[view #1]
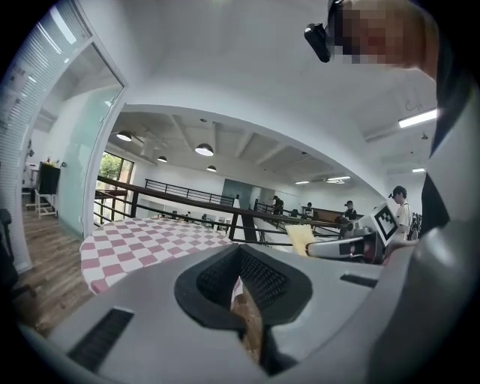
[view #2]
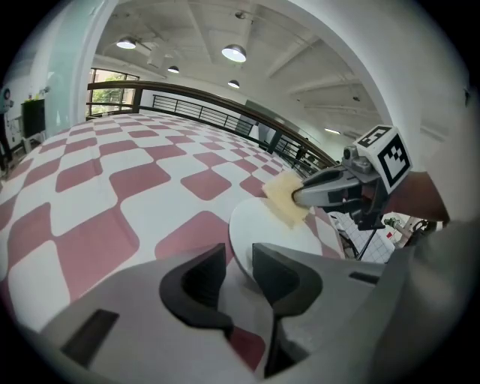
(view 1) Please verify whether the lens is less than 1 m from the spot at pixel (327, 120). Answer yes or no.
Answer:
No
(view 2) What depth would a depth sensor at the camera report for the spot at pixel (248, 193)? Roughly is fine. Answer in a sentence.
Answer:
The depth at the spot at pixel (248, 193) is 0.2 m.
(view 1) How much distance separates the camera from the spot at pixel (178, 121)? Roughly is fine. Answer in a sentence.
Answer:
The depth at the spot at pixel (178, 121) is 3.6 m.
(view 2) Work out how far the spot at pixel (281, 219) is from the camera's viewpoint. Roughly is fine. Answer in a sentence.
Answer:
The distance from the camera to the spot at pixel (281, 219) is 0.2 m.
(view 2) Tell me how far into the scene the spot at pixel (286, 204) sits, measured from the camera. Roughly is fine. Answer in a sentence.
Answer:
In camera coordinates, the spot at pixel (286, 204) has a depth of 0.2 m.
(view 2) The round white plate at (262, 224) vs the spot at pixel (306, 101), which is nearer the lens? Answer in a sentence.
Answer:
From the camera's viewpoint, the closer of the round white plate at (262, 224) and the spot at pixel (306, 101) is the round white plate at (262, 224).
